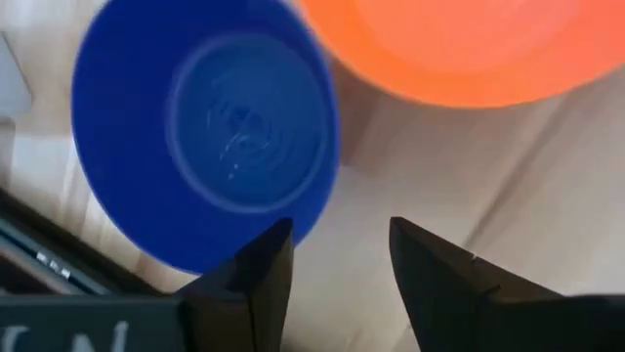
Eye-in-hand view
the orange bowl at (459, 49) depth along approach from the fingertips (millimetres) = 49
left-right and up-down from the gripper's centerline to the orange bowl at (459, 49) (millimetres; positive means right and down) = 51, -62
